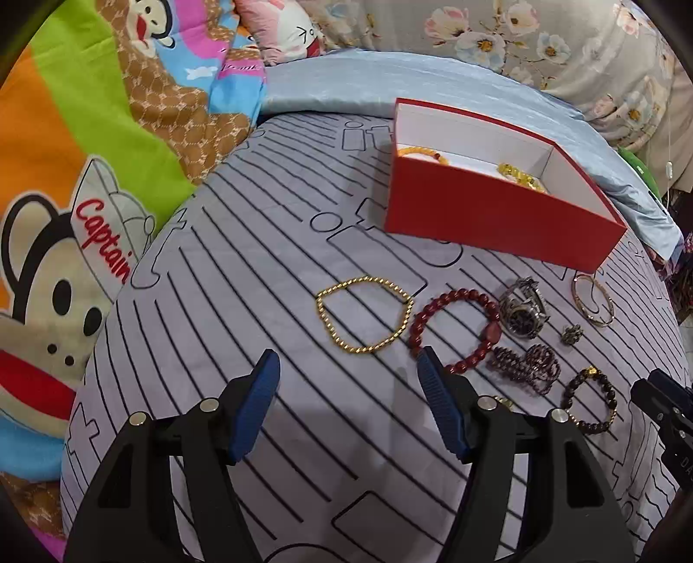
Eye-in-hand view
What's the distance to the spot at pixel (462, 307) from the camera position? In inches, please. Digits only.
7

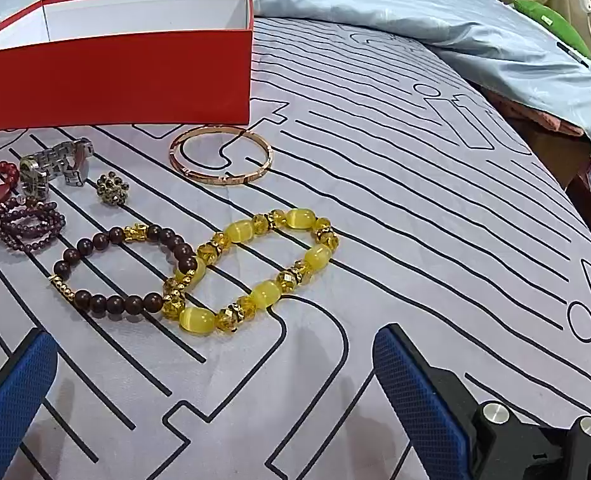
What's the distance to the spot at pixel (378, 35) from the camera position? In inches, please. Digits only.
18

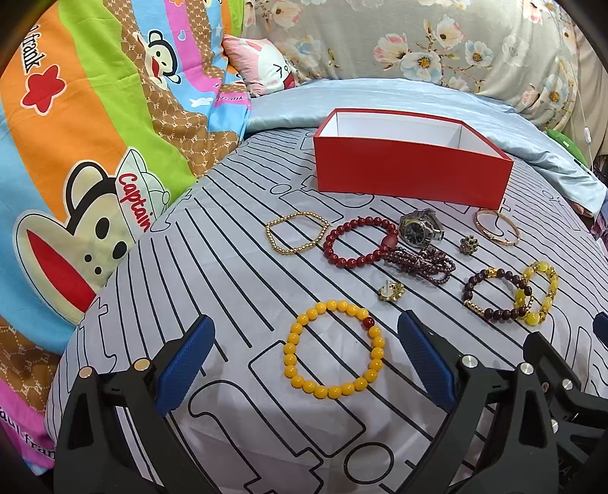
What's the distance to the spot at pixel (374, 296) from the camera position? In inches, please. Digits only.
6

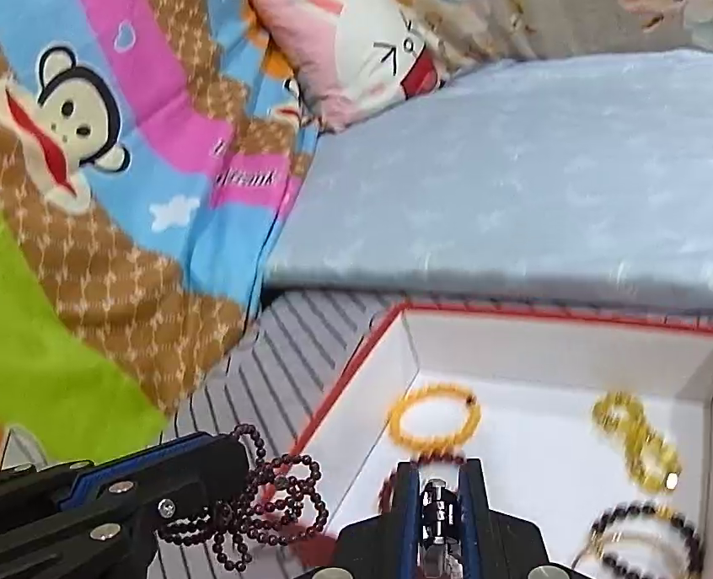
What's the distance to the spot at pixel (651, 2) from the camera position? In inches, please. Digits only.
33

